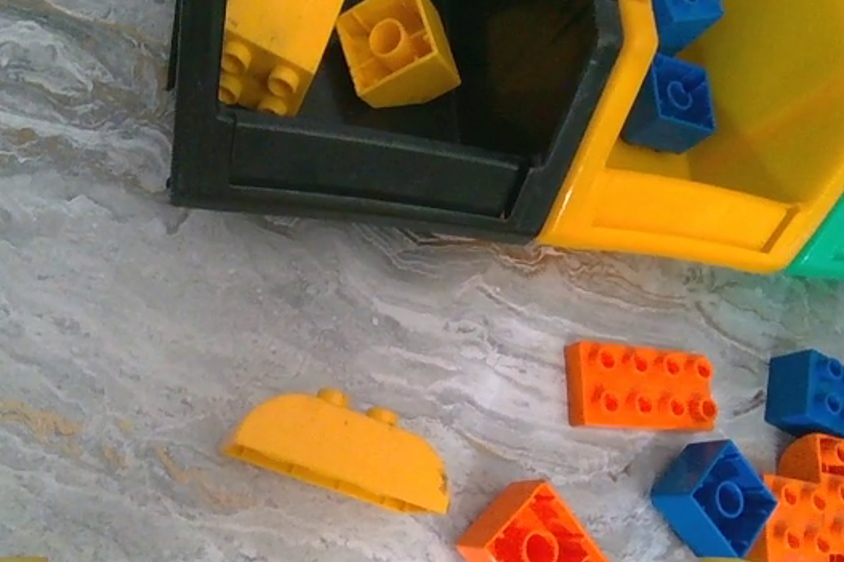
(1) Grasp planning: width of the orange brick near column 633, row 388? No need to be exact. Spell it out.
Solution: thirty-one millimetres
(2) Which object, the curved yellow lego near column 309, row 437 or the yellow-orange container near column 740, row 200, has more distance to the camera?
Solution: the yellow-orange container
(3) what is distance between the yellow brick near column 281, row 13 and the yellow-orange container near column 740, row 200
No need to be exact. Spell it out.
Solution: one hundred seventy-six millimetres
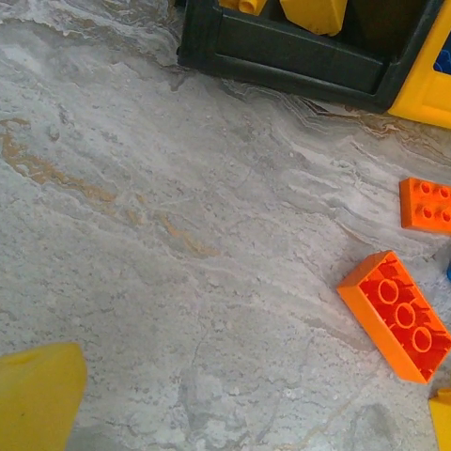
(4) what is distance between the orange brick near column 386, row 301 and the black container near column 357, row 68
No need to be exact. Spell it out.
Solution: one hundred twenty-three millimetres
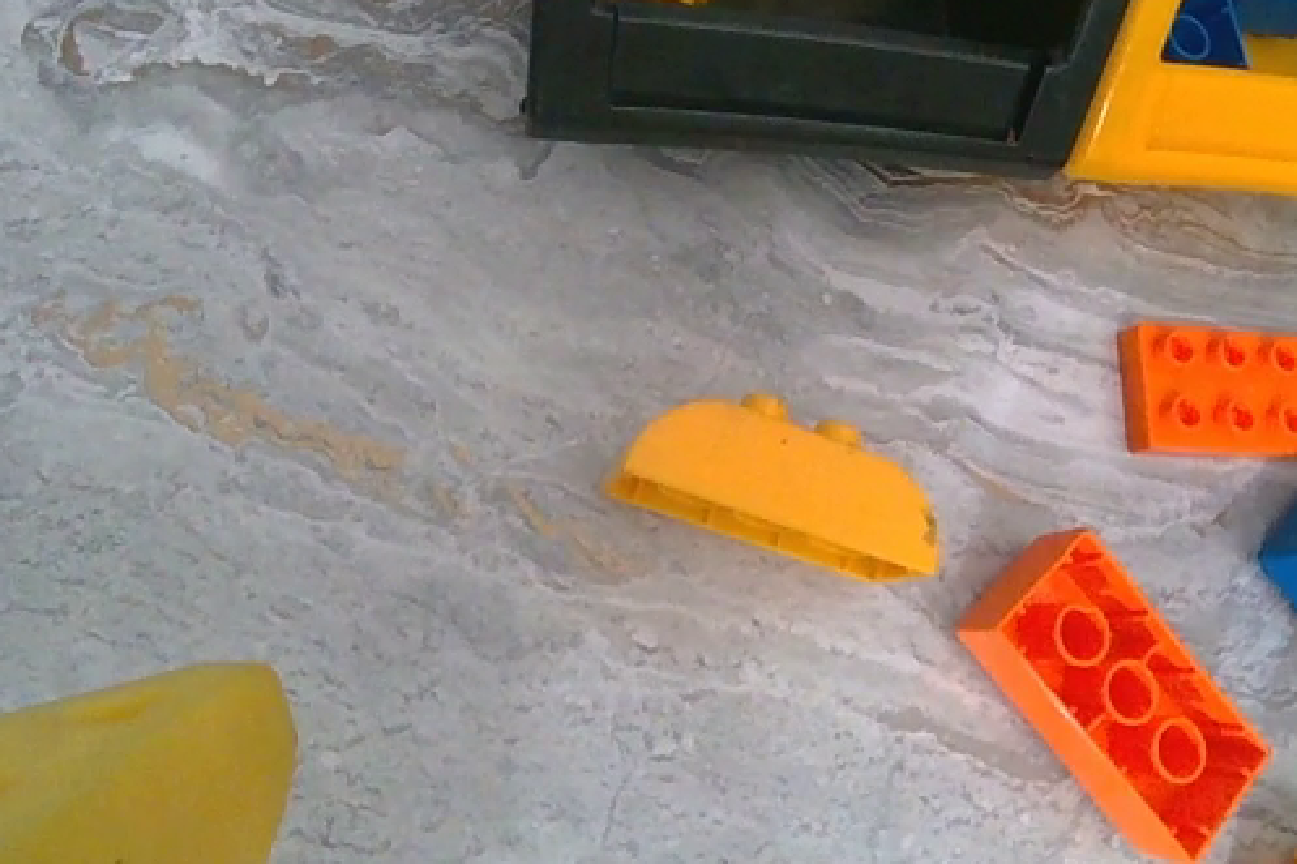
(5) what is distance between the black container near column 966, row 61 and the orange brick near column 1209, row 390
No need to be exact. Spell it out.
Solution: one hundred five millimetres
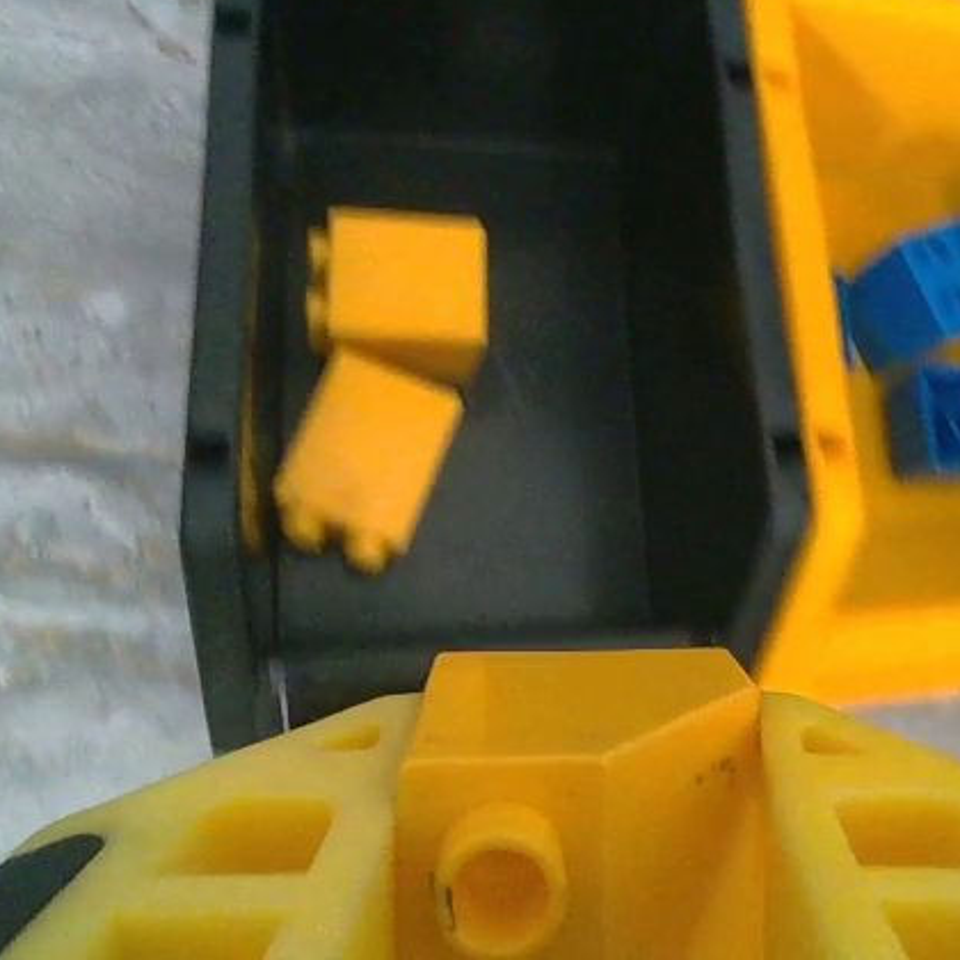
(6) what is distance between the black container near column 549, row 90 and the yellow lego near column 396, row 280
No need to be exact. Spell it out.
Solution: seventy-four millimetres
